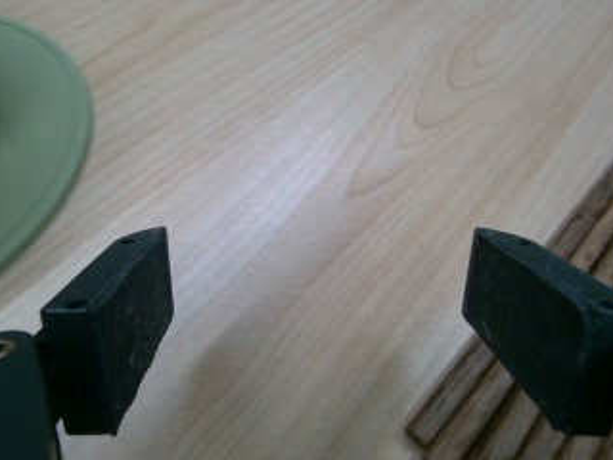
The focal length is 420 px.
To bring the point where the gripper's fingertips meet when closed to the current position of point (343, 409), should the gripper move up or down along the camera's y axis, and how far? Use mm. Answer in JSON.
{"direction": "down", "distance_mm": 42}

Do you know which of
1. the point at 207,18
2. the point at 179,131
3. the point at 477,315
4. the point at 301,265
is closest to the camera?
the point at 477,315

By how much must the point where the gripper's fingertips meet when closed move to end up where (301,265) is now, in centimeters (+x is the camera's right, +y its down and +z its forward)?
(-0.4, 0.5, 2.1)

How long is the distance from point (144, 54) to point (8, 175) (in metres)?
0.079

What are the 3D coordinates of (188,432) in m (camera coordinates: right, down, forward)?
(-0.031, 0.053, 0.106)

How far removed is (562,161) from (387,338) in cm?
10.5

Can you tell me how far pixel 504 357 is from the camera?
0.085 m

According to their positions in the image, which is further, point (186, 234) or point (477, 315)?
point (186, 234)

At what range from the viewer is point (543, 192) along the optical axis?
0.159 metres

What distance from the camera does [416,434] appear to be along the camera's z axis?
111mm

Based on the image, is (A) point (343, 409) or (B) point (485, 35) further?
(B) point (485, 35)

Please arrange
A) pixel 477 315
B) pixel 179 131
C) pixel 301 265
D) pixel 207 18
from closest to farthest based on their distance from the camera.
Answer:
pixel 477 315 → pixel 301 265 → pixel 179 131 → pixel 207 18

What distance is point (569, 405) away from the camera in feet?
0.223

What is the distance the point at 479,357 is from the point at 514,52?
15.0 cm

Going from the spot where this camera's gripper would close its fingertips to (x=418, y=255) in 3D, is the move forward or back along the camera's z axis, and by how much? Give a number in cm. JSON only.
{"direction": "forward", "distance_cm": 2.7}

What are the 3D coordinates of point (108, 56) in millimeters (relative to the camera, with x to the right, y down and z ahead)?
(-87, -76, 174)

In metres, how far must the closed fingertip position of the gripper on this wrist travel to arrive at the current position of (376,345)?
0.034

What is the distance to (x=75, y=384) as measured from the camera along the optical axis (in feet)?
0.208

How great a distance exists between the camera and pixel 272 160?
0.154 metres

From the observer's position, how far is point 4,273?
0.121 meters

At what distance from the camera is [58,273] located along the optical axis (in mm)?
123

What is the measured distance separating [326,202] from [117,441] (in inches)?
3.77

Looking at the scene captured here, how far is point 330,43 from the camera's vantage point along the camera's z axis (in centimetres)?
19.2

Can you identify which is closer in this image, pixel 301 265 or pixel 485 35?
pixel 301 265

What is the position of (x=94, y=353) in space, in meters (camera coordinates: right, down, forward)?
(-0.033, 0.019, 0.062)

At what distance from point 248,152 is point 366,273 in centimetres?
6.3
